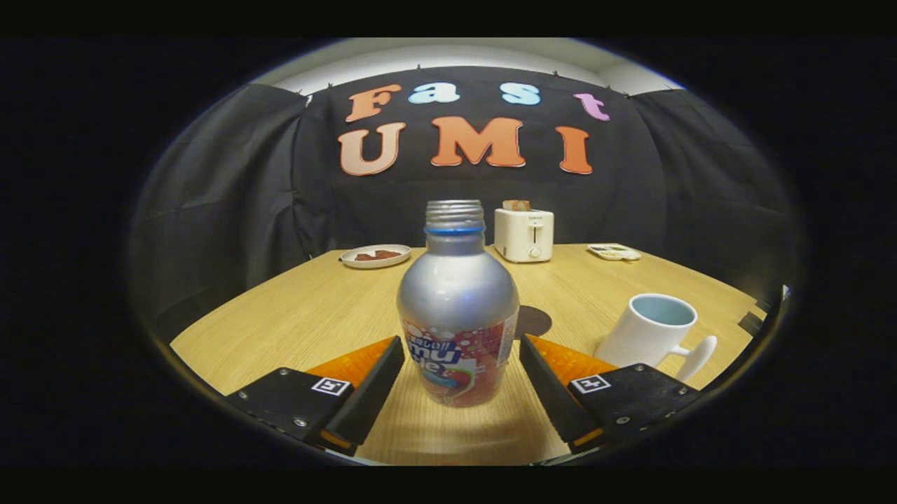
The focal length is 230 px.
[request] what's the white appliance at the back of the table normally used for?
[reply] it's used for toasting bread.
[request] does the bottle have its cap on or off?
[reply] cap off
[request] Any idea how wide the bottle located at x=457, y=308 is?
[reply] 0.065 metres
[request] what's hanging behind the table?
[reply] black fabric with big colorful letters on it hangs behind the table.
